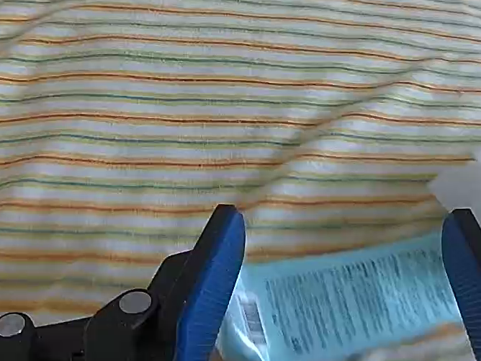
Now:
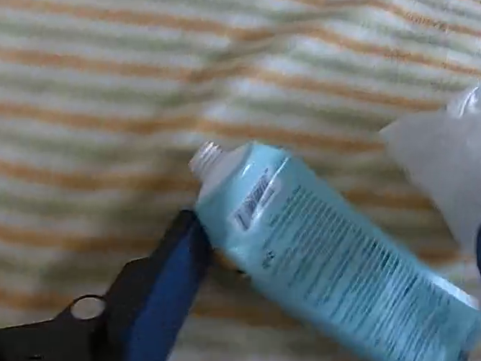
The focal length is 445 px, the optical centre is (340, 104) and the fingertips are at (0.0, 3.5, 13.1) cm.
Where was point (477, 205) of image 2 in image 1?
out of view
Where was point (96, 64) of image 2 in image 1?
[187, 163]
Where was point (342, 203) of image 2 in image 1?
[405, 246]
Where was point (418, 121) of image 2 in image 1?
[455, 172]
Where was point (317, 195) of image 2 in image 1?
[385, 243]
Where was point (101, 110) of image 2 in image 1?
[197, 199]
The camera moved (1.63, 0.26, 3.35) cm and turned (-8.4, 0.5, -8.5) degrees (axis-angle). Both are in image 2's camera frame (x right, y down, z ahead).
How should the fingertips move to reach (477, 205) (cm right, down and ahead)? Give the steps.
Match in image 1: out of view, so can't triangulate
Depth by eye: about 11.9 cm
Right of the camera: about 3.9 cm
Down from the camera: about 2.9 cm
From the fingertips = (right, down, depth) - fingertips = (3.9, 2.9, 11.9) - (0.0, 3.5, 13.1) = (3.9, -0.6, -1.2) cm
Between the fingers? maybe
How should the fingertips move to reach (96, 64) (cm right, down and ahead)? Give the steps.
Match in image 1: (187, 163)
Lens distortion: too large to triangulate
Depth by eye: about 11.9 cm
Right of the camera: about -7.3 cm
Down from the camera: about -1.2 cm
From the fingertips = (right, down, depth) - fingertips = (-7.3, -1.2, 11.9) - (0.0, 3.5, 13.1) = (-7.3, -4.7, -1.2) cm
Between the fingers? no
